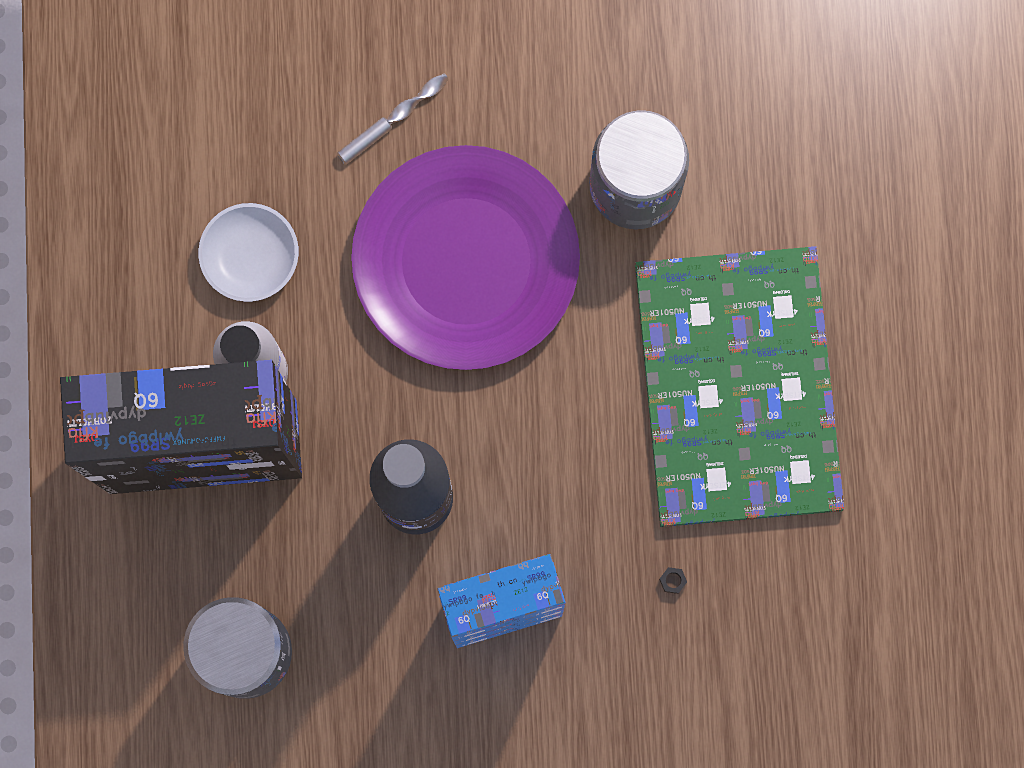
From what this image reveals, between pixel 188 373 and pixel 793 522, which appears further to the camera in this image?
pixel 793 522

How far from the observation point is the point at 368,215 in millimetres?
2159

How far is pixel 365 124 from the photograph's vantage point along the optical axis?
2192 mm

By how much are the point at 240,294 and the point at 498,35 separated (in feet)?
0.996

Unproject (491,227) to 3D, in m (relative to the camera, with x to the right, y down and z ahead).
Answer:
(-0.017, -0.128, 2.175)

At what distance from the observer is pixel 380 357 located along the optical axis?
2.164 meters

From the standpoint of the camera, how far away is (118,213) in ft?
7.159

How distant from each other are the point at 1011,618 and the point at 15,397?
121.3 centimetres

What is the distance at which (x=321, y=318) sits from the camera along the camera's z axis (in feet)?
7.115

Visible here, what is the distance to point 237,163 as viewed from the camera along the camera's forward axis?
218.8 cm

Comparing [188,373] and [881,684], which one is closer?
[188,373]

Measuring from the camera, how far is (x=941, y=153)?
2.187 m

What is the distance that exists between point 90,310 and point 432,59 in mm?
349

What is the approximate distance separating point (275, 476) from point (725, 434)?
0.362 meters

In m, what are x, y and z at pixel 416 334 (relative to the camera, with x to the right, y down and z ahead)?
(-0.077, -0.040, 2.152)

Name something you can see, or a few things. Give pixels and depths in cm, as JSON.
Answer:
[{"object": "jar", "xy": [638, 169], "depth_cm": 207.2}, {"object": "box", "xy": [181, 427], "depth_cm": 193.7}]

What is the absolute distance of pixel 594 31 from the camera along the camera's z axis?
2203 mm
